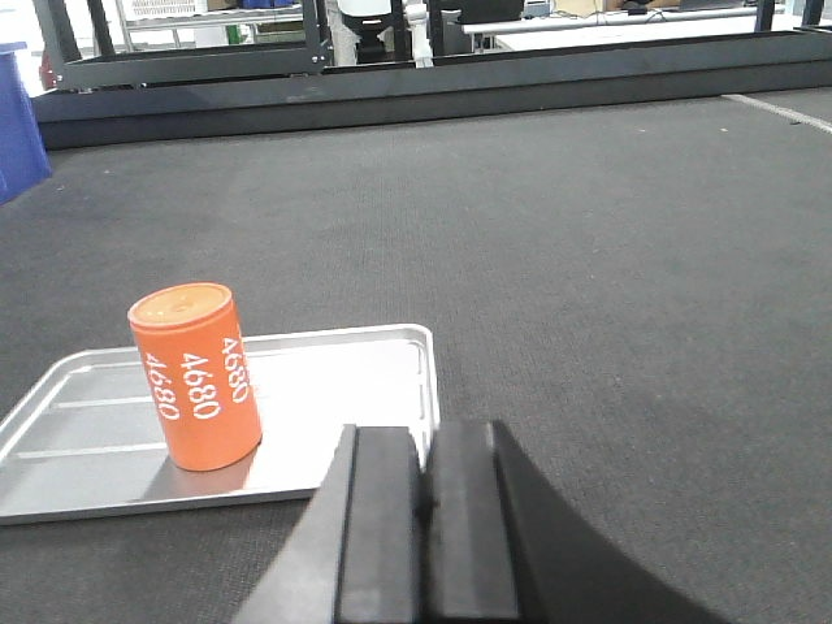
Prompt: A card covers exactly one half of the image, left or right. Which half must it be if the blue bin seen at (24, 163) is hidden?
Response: Left

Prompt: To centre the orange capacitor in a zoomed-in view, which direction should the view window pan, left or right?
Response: Left

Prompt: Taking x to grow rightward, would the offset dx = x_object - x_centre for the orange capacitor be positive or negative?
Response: Negative

